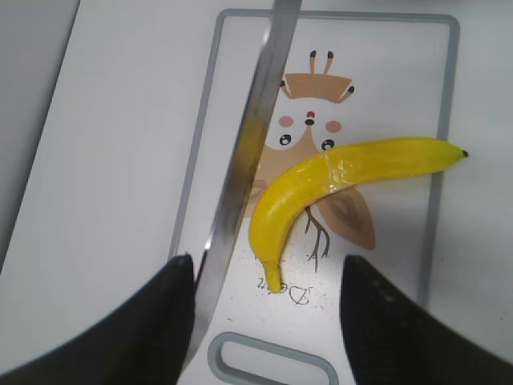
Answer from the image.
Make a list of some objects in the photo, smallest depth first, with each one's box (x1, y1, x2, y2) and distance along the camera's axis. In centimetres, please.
- yellow banana: [249, 137, 468, 293]; 30.6 cm
- white cutting board: [178, 13, 450, 384]; 33.8 cm

